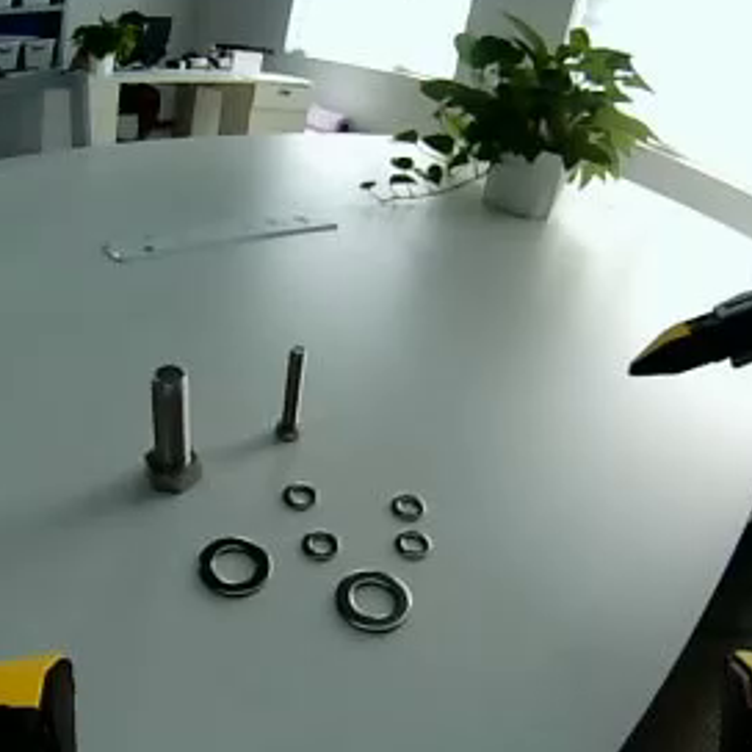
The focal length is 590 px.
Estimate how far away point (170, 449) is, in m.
0.291
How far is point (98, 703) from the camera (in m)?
0.198
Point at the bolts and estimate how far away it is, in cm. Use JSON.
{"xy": [170, 429], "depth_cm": 28.4}
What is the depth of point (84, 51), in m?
2.801
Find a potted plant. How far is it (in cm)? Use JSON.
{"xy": [529, 111], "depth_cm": 87.2}
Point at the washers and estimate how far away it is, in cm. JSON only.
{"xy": [377, 601], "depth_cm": 27.5}
